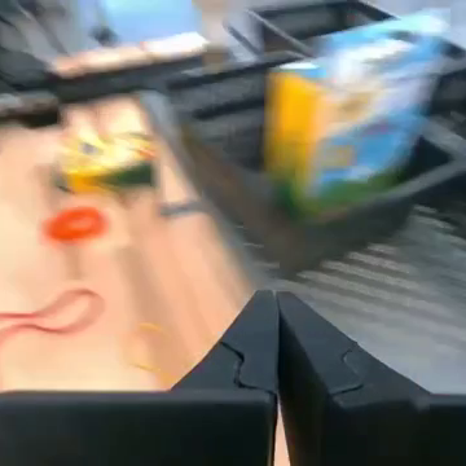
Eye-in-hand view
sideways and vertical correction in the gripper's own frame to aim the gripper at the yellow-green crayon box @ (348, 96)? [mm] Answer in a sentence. The alignment correction needed for the yellow-green crayon box @ (348, 96) in the tool frame is 33 mm right and 49 mm up.
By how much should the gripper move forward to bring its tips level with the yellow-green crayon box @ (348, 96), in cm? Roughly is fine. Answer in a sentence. In the pointing direction, the distance still to close between the jaws and the yellow-green crayon box @ (348, 96) is 8 cm.
